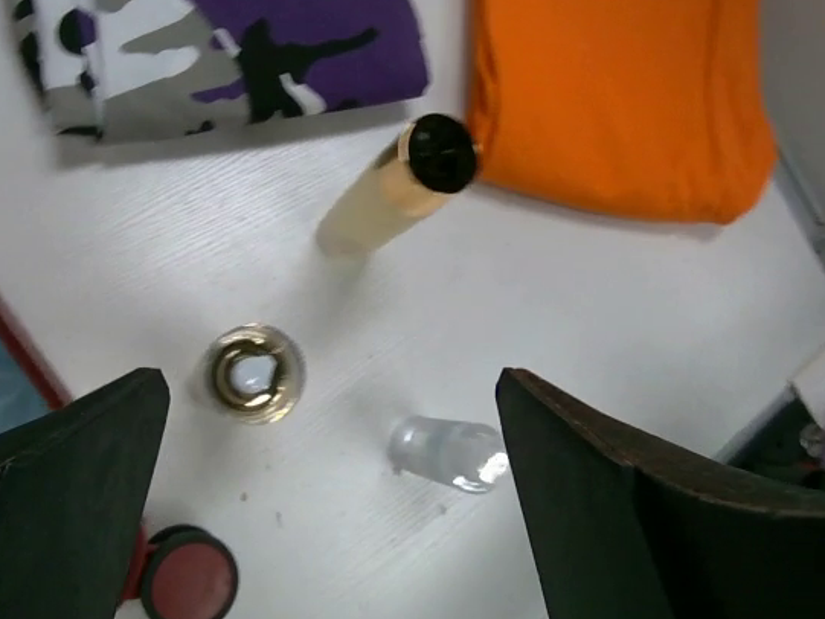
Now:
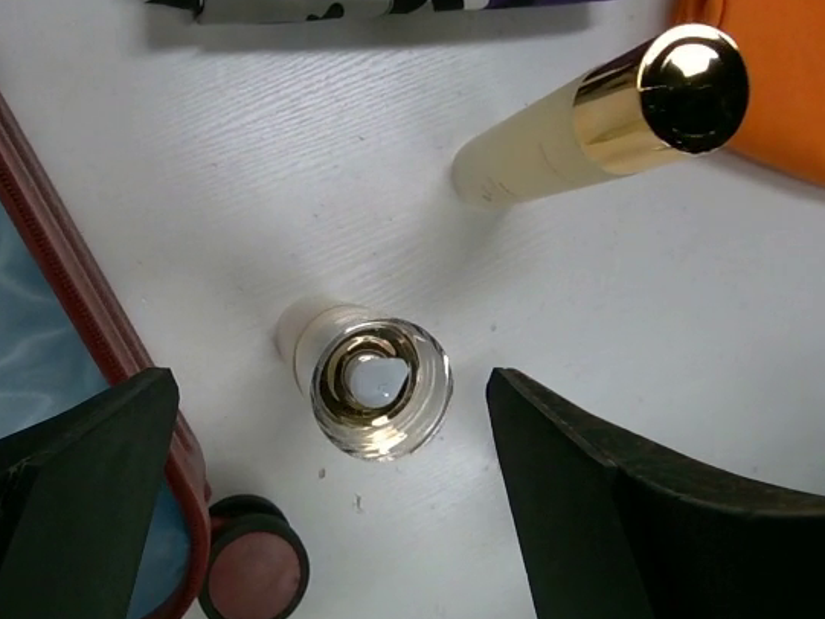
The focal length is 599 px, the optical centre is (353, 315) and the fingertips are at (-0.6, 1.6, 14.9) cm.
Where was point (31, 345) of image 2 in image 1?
out of view
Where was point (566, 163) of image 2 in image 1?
[384, 215]
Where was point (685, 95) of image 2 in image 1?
[434, 157]
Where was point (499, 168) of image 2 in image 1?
[346, 227]
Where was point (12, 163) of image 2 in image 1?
out of view
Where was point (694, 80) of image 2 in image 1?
[440, 148]
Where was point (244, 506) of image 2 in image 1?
[178, 529]
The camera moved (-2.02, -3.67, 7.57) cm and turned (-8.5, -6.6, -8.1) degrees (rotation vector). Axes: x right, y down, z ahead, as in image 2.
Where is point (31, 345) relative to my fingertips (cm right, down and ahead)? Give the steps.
In image 1: out of view, so can't triangulate
Depth by eye ≈ 29.5 cm
Right of the camera = (x − centre x) × depth ÷ focal length = (31 − 353) × 29.5 ÷ 599 = -15.9 cm
Down from the camera = (y − centre y) × depth ÷ focal length = (345 − 315) × 29.5 ÷ 599 = 1.5 cm
Offset = (right, down, depth) − fingertips = (-15.9, 1.5, 29.5) − (-0.6, 1.6, 14.9) = (-15.3, -0.1, 14.6) cm
Between the fingers? no
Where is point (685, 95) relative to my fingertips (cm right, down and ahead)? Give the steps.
In image 1: (434, 157)
Lens distortion: small
Corrected for the turn = (434, 157) rotated by (8.5, 6.6, 8.1) degrees = (542, 71)
Shift in x = 542 − 685 = -143 px
Pixels from centre = 542 − 353 = 189 px
Depth = (focal length × move right − pixels from centre × move ahead) ÷ shift = (599 × (-2.02) − 189 × 7.57) ÷ (-143) = (-1209.98 − 1430.73) ÷ (-143) = -2640.71 ÷ (-143) = 18.5 cm
Right of the camera ≈ 10.4 cm
Down from the camera ≈ -6.9 cm
Offset = (right, down, depth) − fingertips = (10.4, -6.9, 18.5) − (-0.6, 1.6, 14.9) = (11.0, -8.5, 3.6) cm
Between the fingers? no
